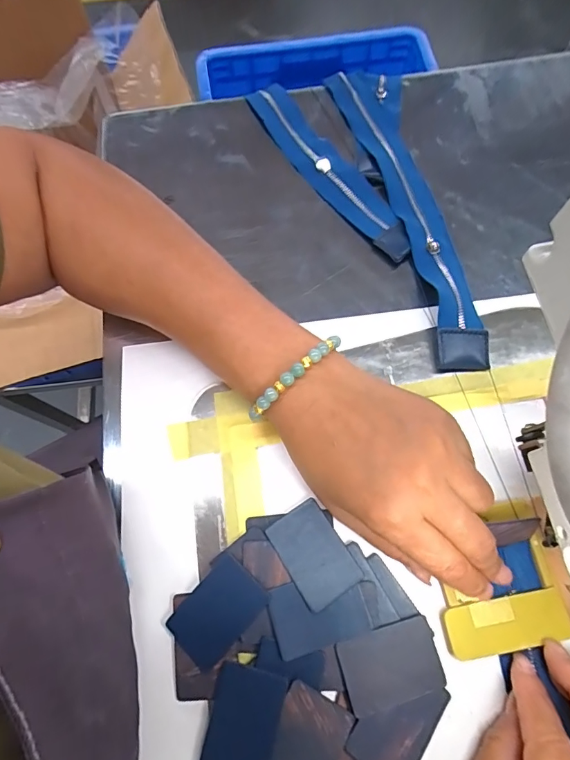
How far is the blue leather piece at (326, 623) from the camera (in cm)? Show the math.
Opposite edges: (272, 627), (362, 598)
Actual size ≈ 5.2 cm
Size in pixels = √((362 - 272)² + (627 - 598)²) = 95 px
Focal length ≈ 420 px
Depth = focal length × actual size / size in pixels = 420 × 5.2 / 95 = 23.0 cm
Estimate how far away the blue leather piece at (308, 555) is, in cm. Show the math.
Opposite edges: (287, 513), (340, 596)
Actual size ≈ 5.6 cm
Size in pixels = √((340 - 287)² + (596 - 513)²) = 98 px
Depth = focal length × actual size / size in pixels = 420 × 5.6 / 98 = 24.0 cm
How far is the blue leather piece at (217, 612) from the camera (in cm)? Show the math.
Opposite edges: (249, 573), (184, 652)
Actual size ≈ 5.6 cm
Size in pixels = √((249 - 184)² + (652 - 573)²) = 102 px
Depth = focal length × actual size / size in pixels = 420 × 5.6 / 102 = 23.1 cm
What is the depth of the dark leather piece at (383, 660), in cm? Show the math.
Opposite edges: (344, 682), (436, 651)
Actual size ≈ 5.1 cm
Size in pixels = √((436 - 344)² + (682 - 651)²) = 97 px
Depth = focal length × actual size / size in pixels = 420 × 5.1 / 97 = 22.1 cm
